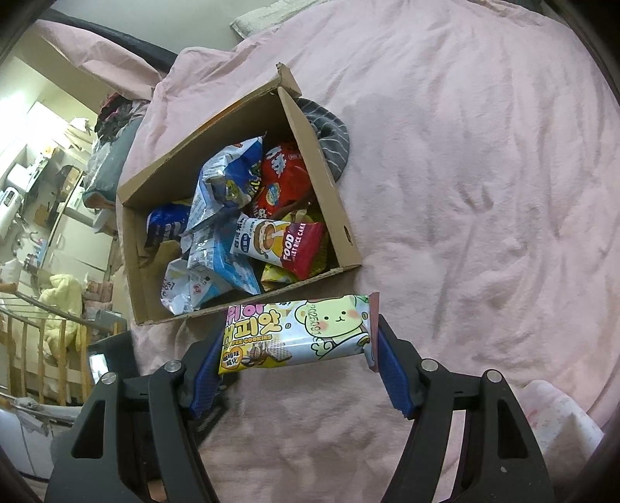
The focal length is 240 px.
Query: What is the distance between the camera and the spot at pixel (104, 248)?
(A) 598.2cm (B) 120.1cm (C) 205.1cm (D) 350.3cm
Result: C
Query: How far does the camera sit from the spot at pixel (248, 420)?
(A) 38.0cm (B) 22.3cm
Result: B
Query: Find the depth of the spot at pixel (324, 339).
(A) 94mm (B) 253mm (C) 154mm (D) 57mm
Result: A
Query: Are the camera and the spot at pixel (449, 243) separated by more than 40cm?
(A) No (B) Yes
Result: A
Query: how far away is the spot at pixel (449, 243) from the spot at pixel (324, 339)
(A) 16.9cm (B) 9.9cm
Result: A
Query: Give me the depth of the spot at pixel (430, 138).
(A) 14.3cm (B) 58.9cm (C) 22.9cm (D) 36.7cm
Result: C
